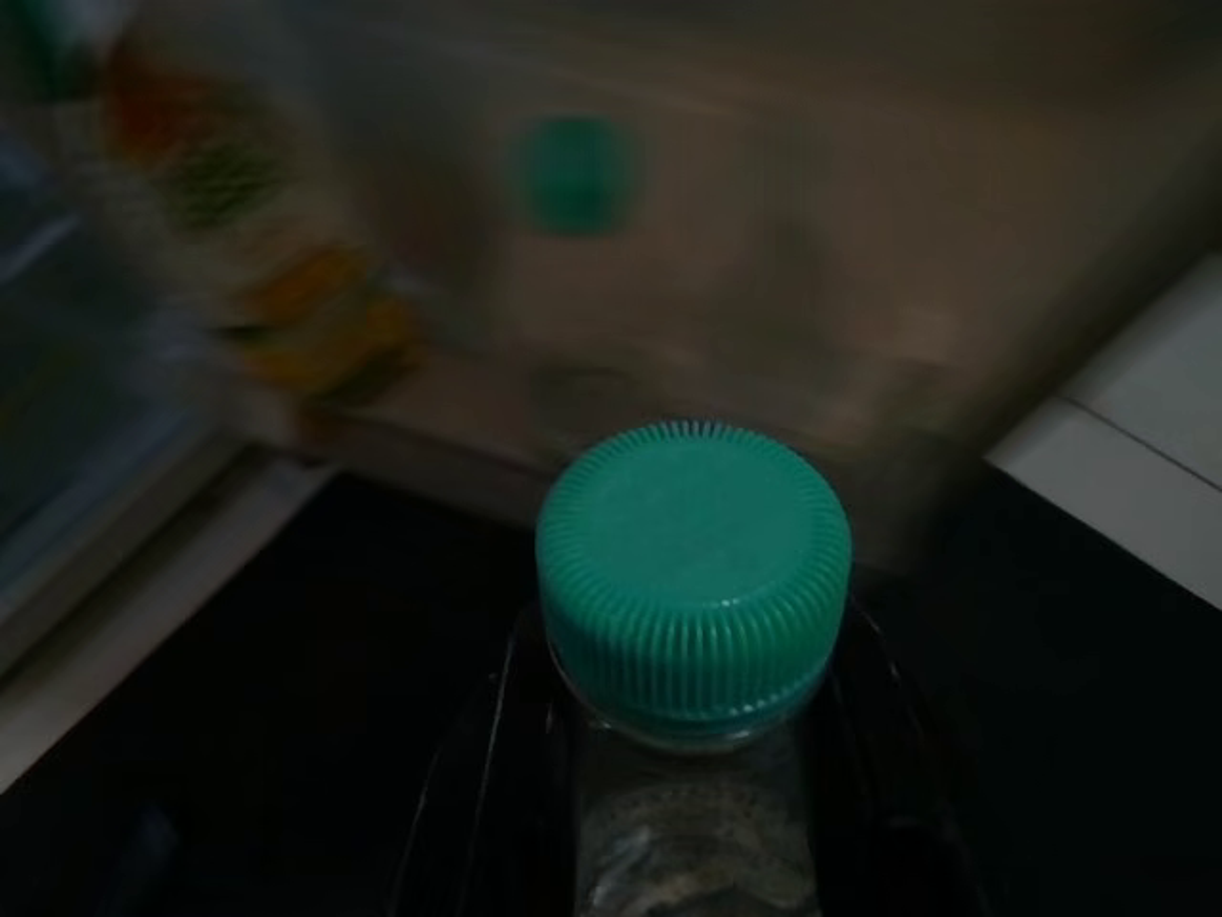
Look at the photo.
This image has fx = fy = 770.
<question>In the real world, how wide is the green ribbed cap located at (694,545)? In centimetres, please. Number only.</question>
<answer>2.8</answer>
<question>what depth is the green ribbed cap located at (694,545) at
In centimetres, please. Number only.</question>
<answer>6.9</answer>
